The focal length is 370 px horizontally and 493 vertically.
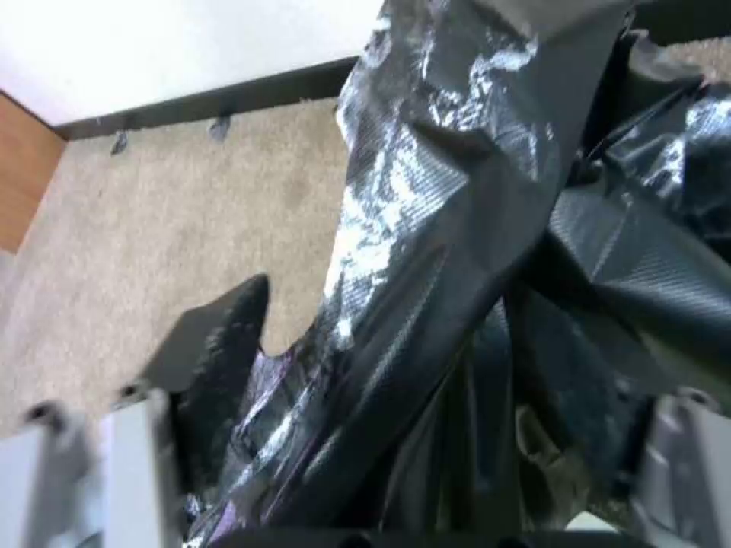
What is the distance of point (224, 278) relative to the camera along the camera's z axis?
650 mm

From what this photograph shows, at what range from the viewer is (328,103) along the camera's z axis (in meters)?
0.648
